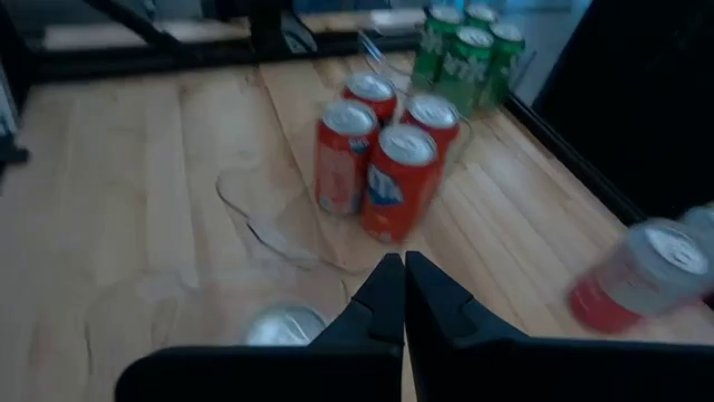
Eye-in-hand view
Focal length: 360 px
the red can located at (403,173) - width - 7.0 centimetres
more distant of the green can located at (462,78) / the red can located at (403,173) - the green can
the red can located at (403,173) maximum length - 12.8 centimetres
